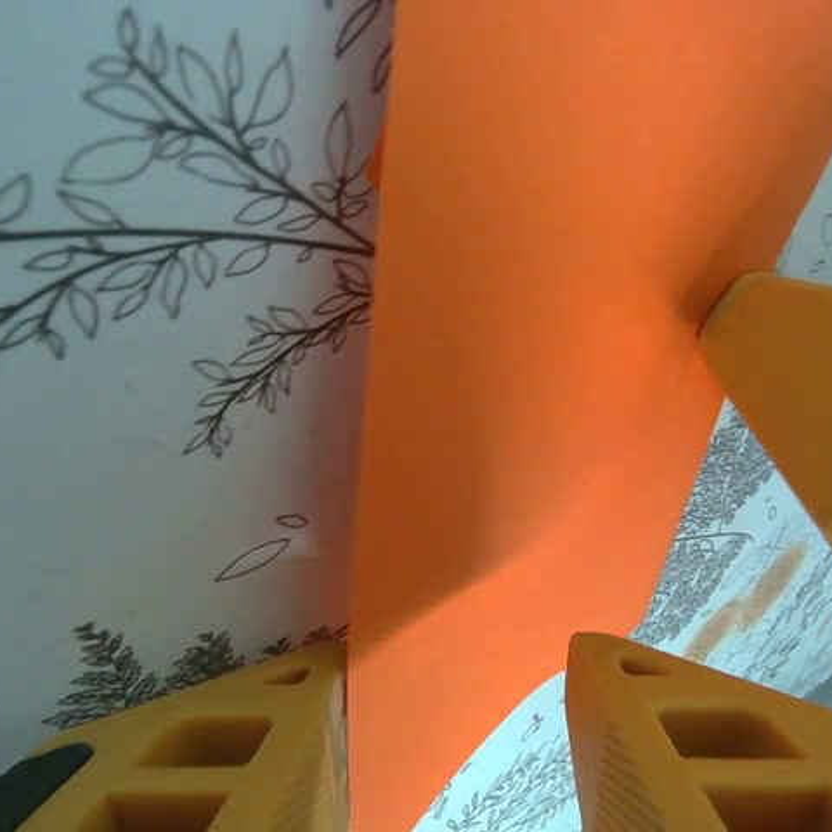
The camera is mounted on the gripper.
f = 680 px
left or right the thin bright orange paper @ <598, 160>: Right.
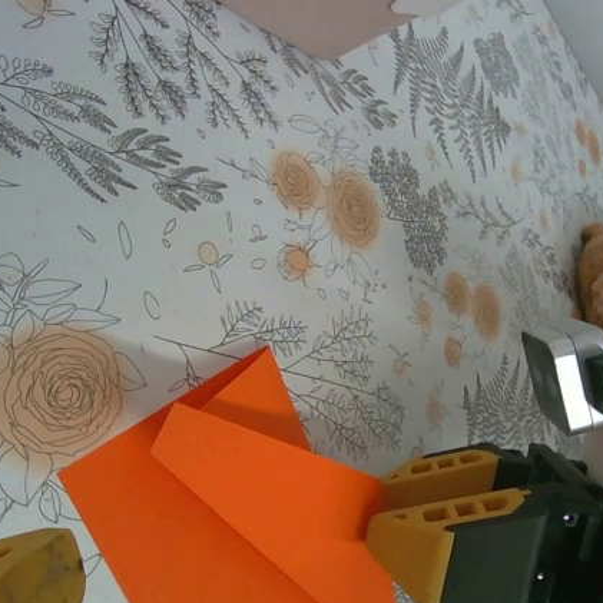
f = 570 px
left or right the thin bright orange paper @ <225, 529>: Left.
